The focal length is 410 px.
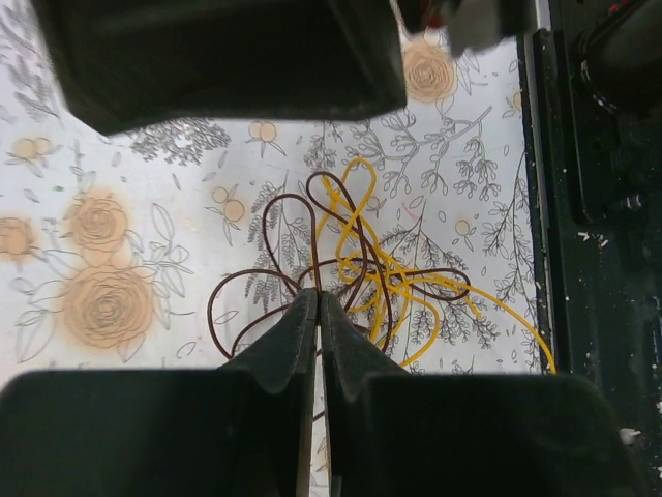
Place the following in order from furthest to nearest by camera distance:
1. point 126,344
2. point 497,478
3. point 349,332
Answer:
1. point 126,344
2. point 349,332
3. point 497,478

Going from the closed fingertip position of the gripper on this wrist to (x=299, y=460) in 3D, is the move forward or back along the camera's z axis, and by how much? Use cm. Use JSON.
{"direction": "back", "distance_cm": 8.6}

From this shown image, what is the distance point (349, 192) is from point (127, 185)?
11.6 centimetres

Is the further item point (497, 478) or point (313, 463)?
point (313, 463)

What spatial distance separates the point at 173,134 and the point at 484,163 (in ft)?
0.59

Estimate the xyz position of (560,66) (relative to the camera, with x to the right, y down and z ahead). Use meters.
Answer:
(0.154, -0.120, 0.261)

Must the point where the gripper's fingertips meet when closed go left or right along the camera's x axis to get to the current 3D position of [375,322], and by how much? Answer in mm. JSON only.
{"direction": "right", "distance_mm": 30}

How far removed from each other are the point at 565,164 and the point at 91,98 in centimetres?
26.4

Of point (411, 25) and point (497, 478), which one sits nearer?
point (497, 478)

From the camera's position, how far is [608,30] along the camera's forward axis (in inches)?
9.32

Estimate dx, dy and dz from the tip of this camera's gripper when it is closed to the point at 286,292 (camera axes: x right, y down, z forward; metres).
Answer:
(-0.018, 0.003, 0.064)

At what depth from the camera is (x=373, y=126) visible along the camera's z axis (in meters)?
0.23

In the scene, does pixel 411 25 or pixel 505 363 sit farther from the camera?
pixel 505 363

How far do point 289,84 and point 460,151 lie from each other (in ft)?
0.65

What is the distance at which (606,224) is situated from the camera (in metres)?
0.25

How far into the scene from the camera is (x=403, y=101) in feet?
0.22

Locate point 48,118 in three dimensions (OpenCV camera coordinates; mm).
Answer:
(-140, -68, 204)

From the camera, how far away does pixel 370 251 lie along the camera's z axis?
0.22m

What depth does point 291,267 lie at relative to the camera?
215mm

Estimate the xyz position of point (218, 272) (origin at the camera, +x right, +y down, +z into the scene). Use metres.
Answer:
(-0.053, 0.011, 0.208)

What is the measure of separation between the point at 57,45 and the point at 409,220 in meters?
0.19

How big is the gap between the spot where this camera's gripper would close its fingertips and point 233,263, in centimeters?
7.7

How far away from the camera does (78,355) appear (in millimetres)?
192

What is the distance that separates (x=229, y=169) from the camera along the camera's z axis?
0.22 m

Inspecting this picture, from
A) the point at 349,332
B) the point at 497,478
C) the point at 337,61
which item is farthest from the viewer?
the point at 349,332

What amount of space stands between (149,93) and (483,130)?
0.707 feet

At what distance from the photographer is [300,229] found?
0.22m
